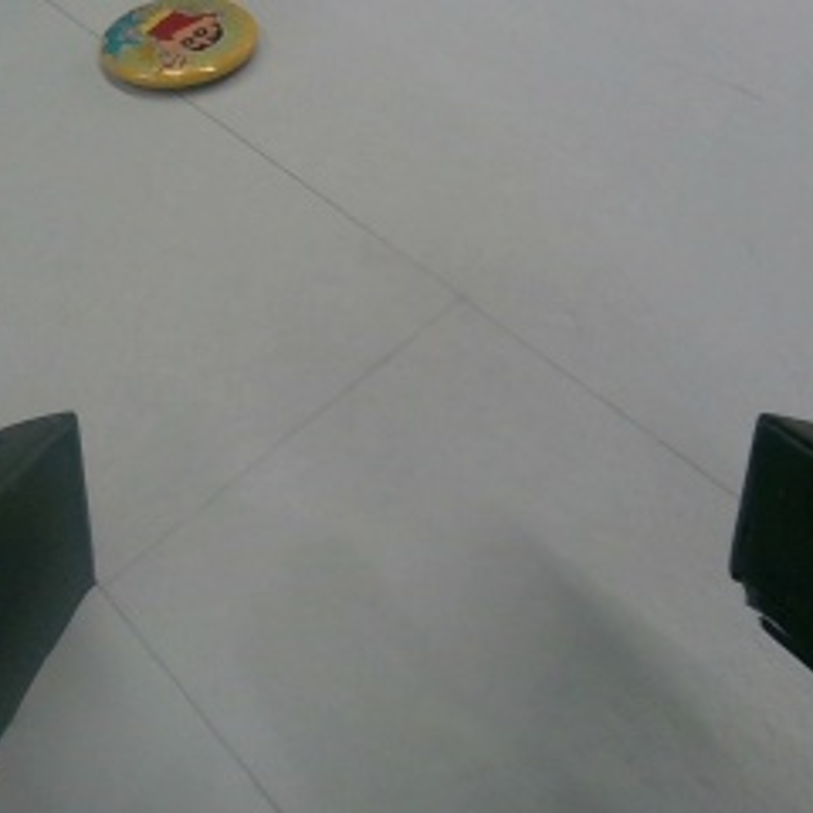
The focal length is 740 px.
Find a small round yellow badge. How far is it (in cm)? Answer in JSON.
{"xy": [177, 42], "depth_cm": 19.8}
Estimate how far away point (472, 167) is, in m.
0.180
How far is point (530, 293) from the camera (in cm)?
15.9
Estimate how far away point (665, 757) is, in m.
0.110
